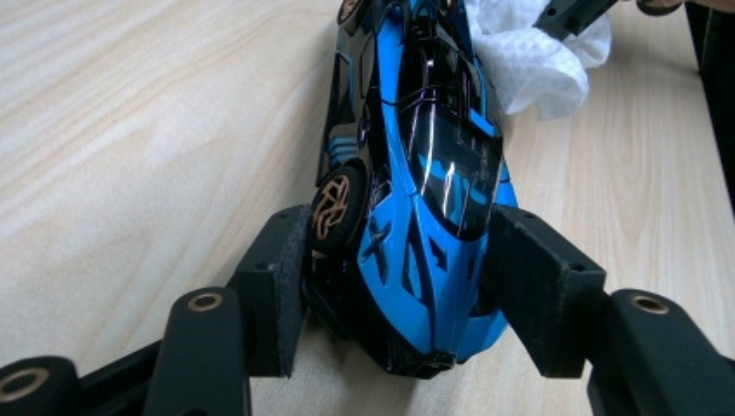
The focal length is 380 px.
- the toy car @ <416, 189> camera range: 0.082 metres
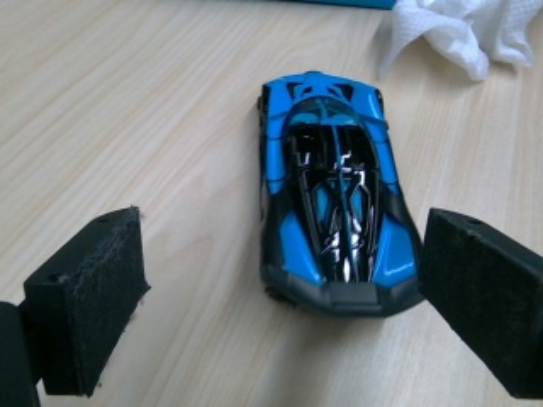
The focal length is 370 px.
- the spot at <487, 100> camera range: 0.242 metres
